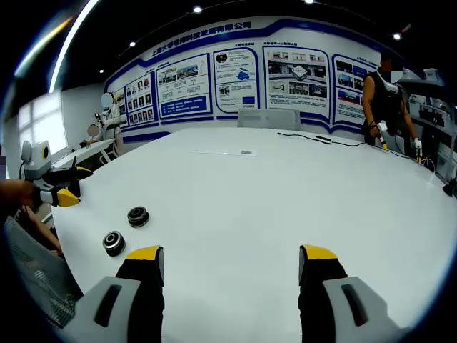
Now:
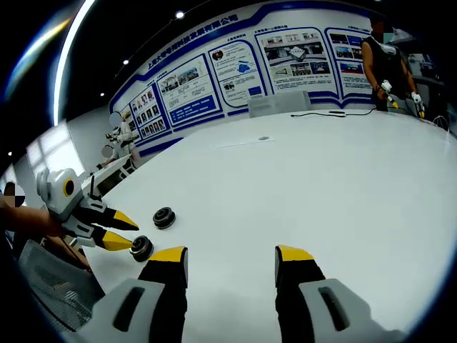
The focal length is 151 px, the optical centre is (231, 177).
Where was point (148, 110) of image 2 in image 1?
[141, 97]
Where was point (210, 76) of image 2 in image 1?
[208, 76]
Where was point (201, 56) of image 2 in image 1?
[206, 55]
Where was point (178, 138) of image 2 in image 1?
[163, 132]
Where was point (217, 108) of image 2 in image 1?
[208, 109]
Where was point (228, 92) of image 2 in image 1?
[222, 96]
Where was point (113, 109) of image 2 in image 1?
[107, 89]
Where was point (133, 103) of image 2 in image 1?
[128, 88]
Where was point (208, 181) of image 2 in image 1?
[186, 186]
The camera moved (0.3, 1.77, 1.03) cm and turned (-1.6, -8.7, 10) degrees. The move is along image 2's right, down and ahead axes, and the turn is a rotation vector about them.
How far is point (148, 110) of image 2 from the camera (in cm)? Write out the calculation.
In image 1: (141, 97)
Lens distortion: too large to triangulate
Depth by eye ≈ 261.6 cm
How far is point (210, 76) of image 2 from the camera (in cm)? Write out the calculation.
In image 1: (208, 76)
Lens distortion: too large to triangulate
Depth by eye ≈ 193.2 cm
